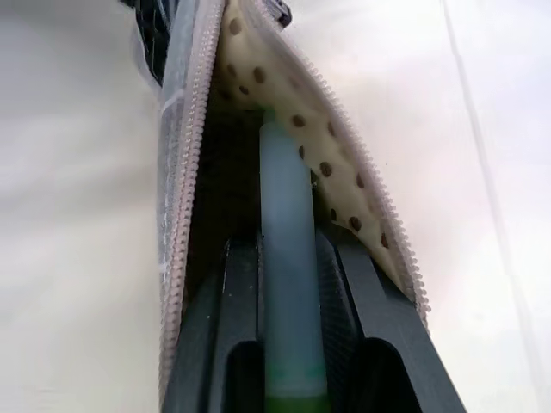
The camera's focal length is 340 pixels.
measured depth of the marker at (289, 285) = 3 inches
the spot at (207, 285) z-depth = 3 inches
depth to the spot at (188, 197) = 3 inches
